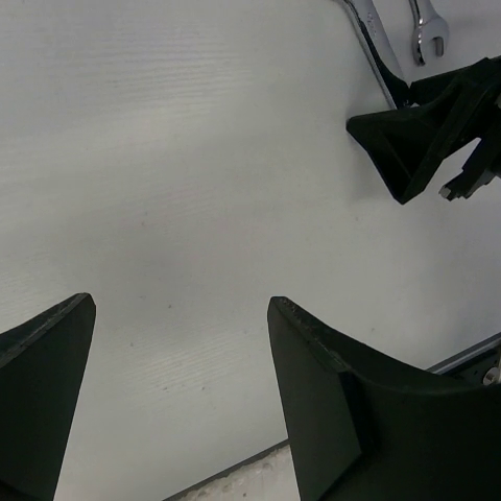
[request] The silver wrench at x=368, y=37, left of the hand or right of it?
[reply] right
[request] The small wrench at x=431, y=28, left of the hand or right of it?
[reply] right
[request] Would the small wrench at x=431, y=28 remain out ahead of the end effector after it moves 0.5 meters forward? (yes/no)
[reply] no
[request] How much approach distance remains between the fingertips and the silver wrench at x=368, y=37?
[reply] about 0.233 meters
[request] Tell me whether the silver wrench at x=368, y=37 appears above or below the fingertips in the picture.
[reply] above
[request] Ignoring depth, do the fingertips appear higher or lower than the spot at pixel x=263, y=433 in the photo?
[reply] higher
